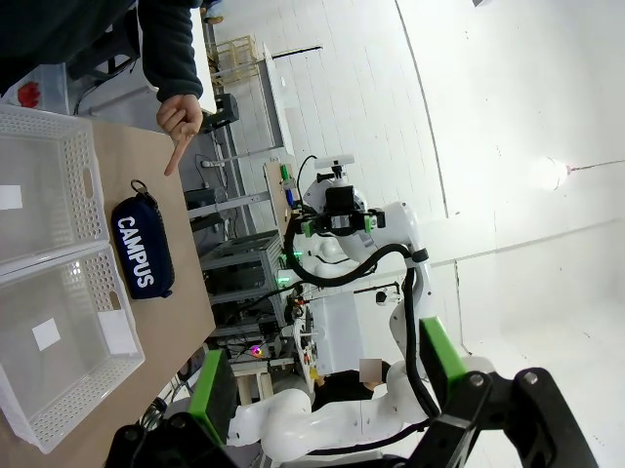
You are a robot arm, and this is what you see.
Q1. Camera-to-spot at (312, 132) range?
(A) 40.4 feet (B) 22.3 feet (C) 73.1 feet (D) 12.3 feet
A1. (D)

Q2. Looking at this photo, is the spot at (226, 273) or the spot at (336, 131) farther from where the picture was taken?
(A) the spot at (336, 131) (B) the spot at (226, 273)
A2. (A)

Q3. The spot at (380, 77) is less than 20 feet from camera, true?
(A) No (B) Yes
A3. (B)

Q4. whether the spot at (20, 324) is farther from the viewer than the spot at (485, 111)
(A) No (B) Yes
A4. (A)

